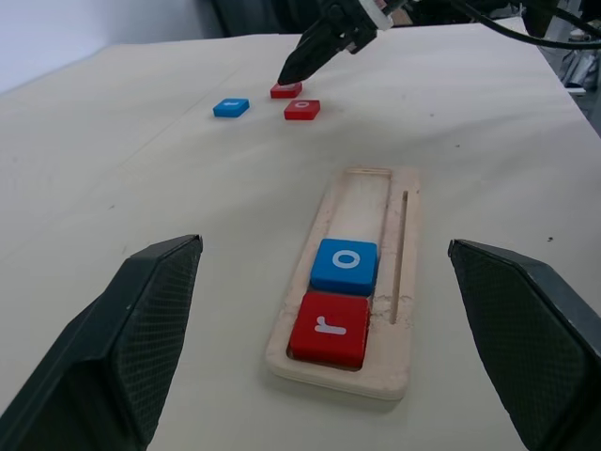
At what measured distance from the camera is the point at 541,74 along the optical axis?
0.394 meters

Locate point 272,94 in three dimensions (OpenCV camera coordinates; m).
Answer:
(-0.032, -0.153, 0.427)

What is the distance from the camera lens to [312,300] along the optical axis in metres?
0.168

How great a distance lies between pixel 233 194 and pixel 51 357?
0.224 m

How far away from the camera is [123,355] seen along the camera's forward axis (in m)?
0.059

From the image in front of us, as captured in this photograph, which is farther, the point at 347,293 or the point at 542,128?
the point at 542,128

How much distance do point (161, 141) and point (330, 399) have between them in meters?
0.317

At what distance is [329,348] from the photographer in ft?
0.486

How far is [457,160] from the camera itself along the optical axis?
27.6 centimetres

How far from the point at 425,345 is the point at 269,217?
0.424 feet

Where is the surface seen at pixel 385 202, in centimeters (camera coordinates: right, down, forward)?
(5.3, -1.6, 23.4)

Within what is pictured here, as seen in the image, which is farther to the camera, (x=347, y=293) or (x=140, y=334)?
(x=347, y=293)

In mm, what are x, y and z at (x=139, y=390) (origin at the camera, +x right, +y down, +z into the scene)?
(-28, 29, 64)

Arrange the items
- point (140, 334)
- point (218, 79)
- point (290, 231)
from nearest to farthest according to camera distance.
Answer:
point (140, 334), point (290, 231), point (218, 79)

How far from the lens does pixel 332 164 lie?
0.961 feet

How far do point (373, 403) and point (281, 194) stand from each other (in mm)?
162

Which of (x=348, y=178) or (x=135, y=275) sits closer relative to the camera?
(x=135, y=275)

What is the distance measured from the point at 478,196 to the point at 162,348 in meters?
0.221

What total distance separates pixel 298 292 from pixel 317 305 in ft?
0.059

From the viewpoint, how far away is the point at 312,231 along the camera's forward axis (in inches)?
8.66

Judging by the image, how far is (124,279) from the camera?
0.069 metres

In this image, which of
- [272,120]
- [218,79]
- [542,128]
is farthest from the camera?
[218,79]

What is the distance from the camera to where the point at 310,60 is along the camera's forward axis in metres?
0.373
